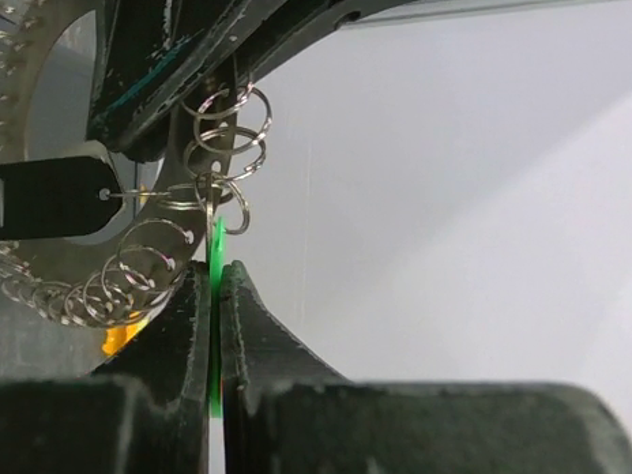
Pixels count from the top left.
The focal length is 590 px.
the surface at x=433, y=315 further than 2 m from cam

no

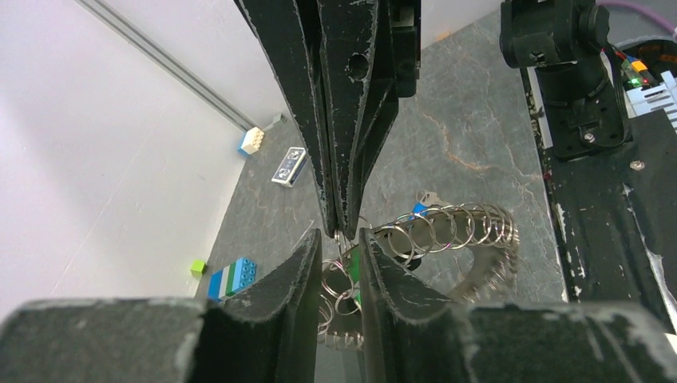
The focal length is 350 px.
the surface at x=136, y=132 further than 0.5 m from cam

yes

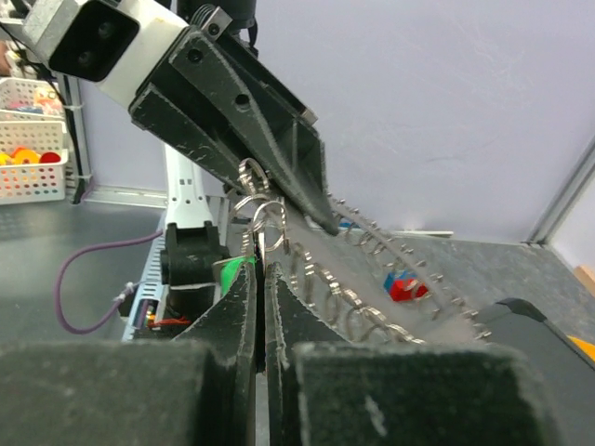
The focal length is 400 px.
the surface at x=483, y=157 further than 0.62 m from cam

yes

